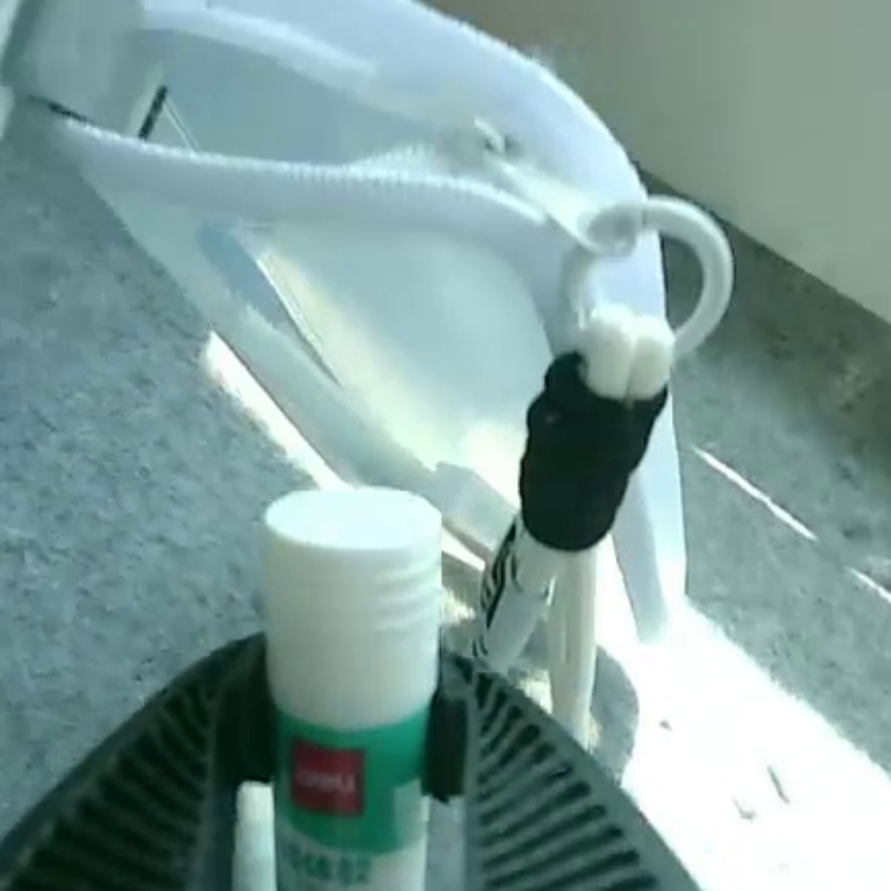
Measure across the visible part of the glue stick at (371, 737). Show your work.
Physical span ~ 1.8 cm
Opposite edges: (277, 737), (425, 737)
Span in the image = 425 - 277 = 148 px
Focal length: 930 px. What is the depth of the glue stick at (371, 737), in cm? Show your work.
Depth = focal length * physical span / span in the image = 930 * 1.8 / 148 = 11.3 cm
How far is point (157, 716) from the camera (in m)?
0.106
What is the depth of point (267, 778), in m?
0.117
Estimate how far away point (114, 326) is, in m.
0.364
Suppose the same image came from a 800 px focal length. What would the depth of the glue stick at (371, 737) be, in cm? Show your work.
Depth = focal length * physical span / span in the image = 800 * 1.8 / 148 = 9.7 cm
